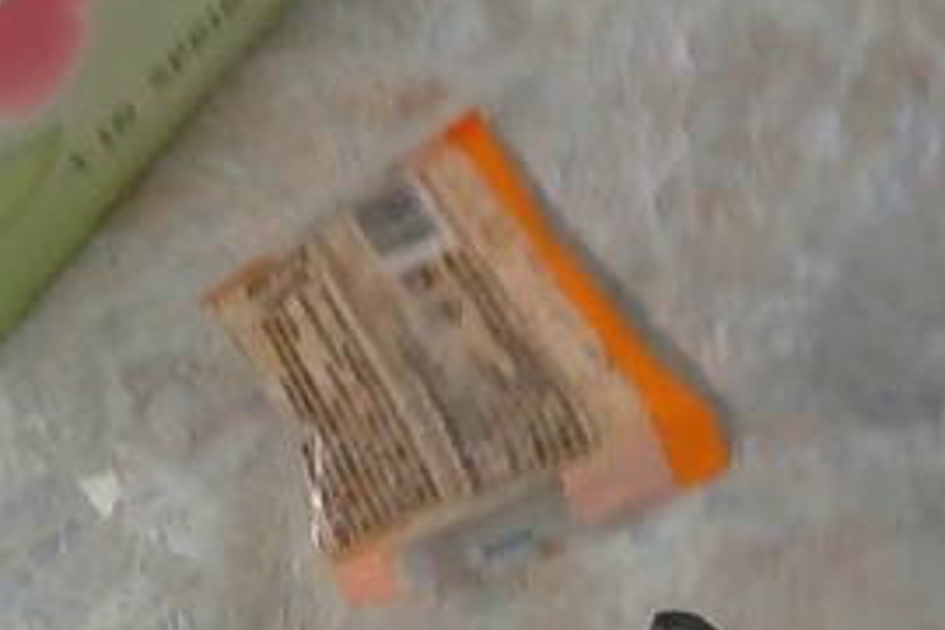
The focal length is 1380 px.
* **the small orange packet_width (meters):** 0.067
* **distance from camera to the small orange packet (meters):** 0.257
